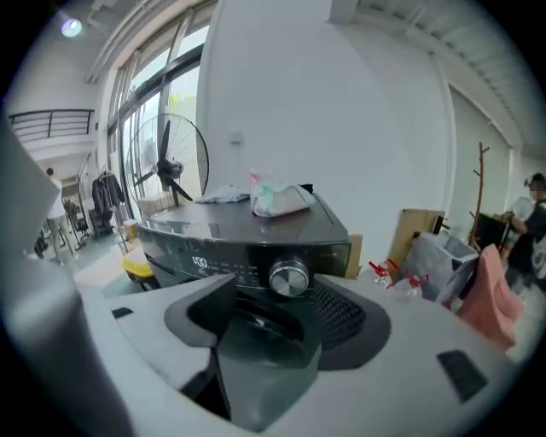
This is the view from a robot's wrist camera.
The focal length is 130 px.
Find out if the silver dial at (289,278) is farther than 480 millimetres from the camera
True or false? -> false
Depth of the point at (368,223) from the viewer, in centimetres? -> 93.5 centimetres
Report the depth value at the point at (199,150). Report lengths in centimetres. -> 94.5 centimetres
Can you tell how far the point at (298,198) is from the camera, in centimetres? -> 31.8 centimetres
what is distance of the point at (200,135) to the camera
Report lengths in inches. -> 27.2 inches
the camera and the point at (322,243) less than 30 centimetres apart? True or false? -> true
